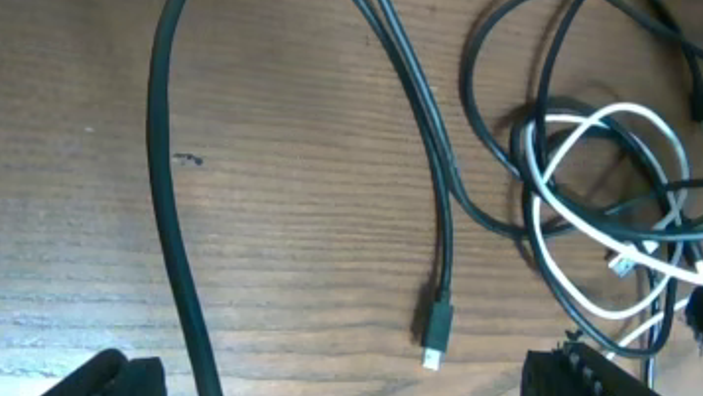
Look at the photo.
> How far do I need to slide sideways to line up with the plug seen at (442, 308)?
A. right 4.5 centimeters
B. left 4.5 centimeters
A.
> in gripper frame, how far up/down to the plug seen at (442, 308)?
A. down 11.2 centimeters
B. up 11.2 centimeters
A.
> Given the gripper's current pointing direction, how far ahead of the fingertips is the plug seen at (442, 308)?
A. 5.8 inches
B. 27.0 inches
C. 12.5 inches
A.
